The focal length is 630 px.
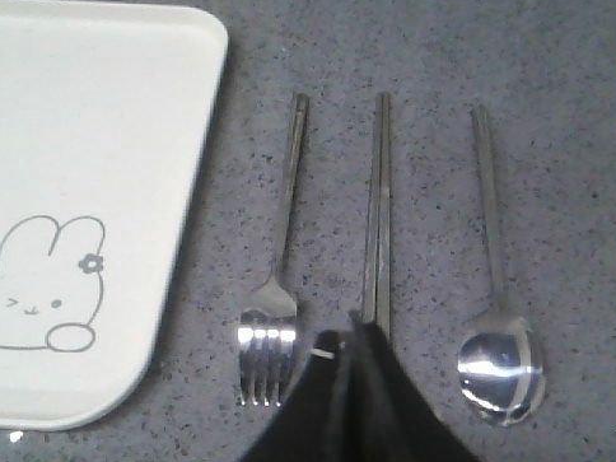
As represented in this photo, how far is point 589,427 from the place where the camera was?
254mm

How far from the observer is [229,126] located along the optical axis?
1.170 feet

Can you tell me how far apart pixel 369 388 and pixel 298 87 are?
0.30m

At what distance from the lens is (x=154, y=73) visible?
38.0 cm

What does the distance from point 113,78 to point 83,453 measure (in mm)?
218

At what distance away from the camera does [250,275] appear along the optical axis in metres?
0.30

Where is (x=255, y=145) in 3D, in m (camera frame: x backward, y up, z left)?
(-0.348, 0.047, 0.029)

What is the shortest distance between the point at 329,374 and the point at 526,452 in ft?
0.62

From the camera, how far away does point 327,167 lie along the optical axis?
1.107 ft

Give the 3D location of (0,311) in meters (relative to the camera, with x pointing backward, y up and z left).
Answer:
(-0.291, -0.035, 0.136)

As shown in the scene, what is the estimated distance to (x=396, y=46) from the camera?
1.297 feet

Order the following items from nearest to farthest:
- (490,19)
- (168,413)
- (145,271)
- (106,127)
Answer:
(168,413), (145,271), (106,127), (490,19)

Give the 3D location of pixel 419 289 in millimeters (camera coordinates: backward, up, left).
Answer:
(-293, -27, -52)

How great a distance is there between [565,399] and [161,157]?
0.23 m

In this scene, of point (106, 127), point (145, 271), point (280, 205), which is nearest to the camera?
point (145, 271)

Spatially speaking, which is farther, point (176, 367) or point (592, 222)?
point (592, 222)

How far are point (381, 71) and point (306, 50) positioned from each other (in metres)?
0.05

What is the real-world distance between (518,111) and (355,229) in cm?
12.9

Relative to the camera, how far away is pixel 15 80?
378 mm

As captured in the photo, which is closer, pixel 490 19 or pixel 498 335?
pixel 498 335

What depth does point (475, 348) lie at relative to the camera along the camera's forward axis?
0.28 metres

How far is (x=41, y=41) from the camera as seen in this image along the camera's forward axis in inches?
15.66

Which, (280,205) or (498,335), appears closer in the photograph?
(498,335)
